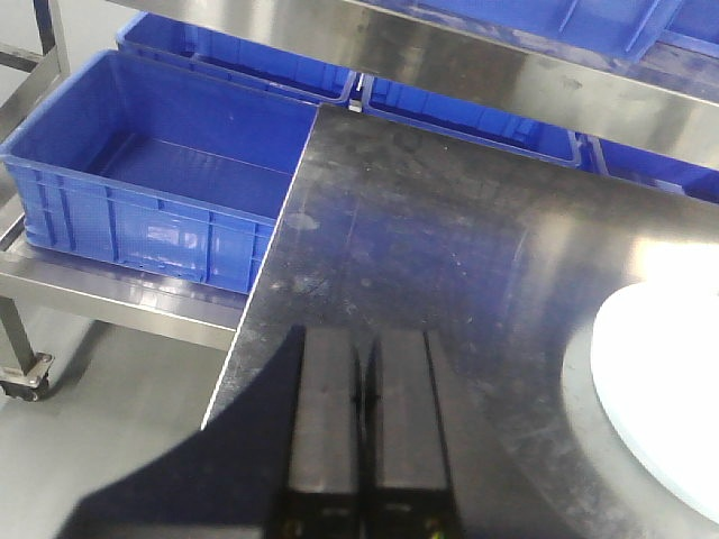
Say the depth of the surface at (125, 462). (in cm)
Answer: 106.3 cm.
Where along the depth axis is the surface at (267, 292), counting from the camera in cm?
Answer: 36.3 cm.
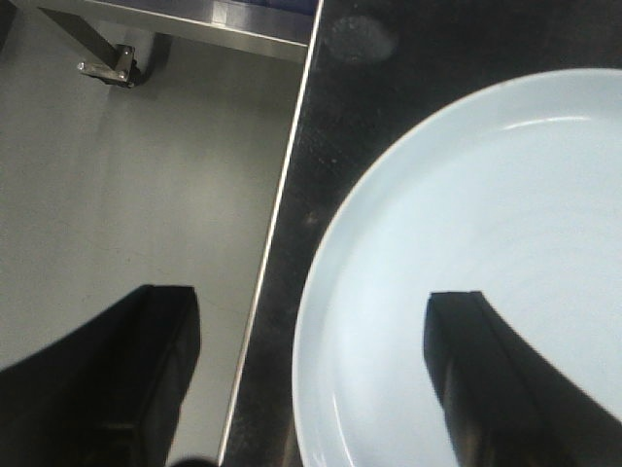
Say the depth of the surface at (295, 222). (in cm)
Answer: 17.1 cm.
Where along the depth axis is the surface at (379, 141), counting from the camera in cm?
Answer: 17.3 cm.
